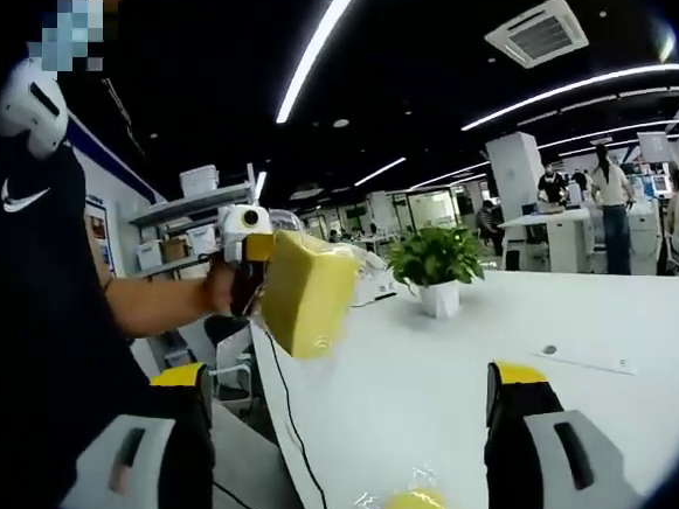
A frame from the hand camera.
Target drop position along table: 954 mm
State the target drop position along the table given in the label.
954 mm
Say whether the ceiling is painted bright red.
No, the ceiling is black.
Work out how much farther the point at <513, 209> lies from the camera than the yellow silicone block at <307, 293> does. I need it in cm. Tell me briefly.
431 cm more distance.
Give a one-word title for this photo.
Office
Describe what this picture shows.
In an open office, a person in a dark shirt holds a gripper with a plastic-wrapped yellow block beside a white table with a potted plant on it.
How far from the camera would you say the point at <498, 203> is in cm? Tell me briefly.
About 485 cm.
